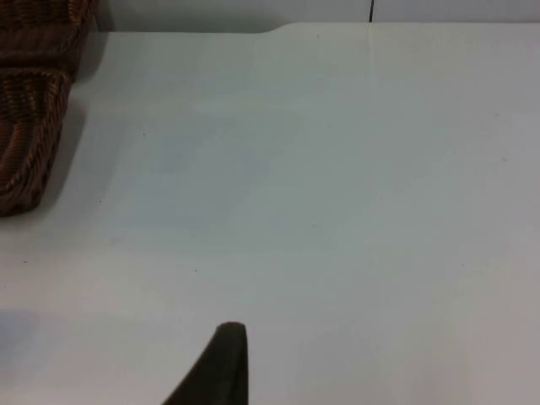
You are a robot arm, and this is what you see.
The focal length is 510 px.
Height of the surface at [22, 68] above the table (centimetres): 6.7
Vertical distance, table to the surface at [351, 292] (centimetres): 0.0
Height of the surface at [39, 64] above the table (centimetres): 5.4
